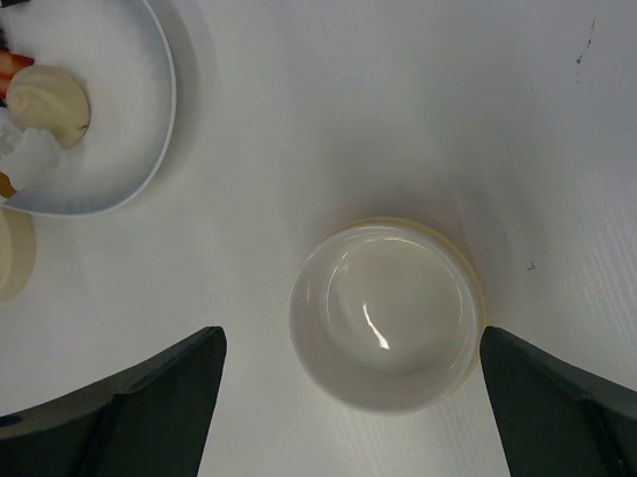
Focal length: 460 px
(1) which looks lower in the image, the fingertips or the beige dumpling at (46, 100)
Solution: The fingertips are lower in the image.
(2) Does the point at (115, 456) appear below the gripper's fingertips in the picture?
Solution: Yes.
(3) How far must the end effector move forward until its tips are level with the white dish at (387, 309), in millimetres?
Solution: The white dish at (387, 309): 98 millimetres.
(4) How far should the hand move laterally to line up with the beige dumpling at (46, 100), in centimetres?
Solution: Looks like 21.8 centimetres left.
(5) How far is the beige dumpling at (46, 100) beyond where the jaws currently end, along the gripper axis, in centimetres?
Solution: Close to 22.2 centimetres.
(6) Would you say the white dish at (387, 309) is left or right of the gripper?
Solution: Right, as far as I can tell.
